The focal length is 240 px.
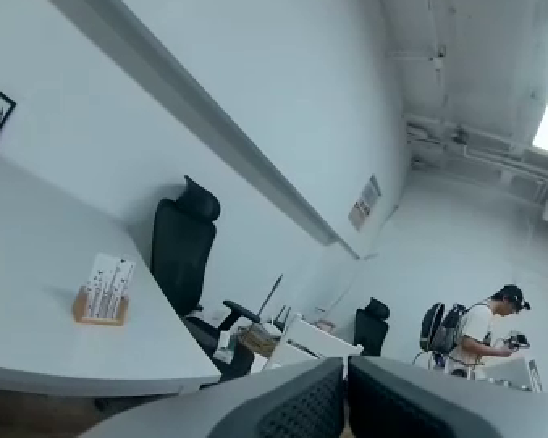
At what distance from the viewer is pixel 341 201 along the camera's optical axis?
82.48 inches

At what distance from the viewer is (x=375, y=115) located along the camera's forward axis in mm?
1993

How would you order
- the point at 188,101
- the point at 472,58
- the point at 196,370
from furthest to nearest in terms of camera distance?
the point at 472,58 → the point at 188,101 → the point at 196,370

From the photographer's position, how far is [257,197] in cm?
169.7

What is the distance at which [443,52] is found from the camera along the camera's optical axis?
4.537 feet

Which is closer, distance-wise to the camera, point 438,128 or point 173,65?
point 173,65

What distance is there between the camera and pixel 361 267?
8.957ft

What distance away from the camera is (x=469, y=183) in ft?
7.751

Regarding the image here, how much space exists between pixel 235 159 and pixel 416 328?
233.2 cm

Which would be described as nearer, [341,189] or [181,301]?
[181,301]

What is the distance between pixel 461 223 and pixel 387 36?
2.112 meters

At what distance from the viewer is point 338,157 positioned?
6.116 feet

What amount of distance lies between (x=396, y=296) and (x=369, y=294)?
0.322 m

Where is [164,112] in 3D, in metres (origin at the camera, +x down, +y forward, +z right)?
(-0.510, 1.161, -0.542)

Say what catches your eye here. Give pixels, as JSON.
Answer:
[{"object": "card holder", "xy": [104, 294]}, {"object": "person", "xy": [492, 328]}]

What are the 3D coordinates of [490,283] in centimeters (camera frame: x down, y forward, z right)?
(64.2, 180.7, 219.9)

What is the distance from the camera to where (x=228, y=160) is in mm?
1478

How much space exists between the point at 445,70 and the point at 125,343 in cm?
249.0
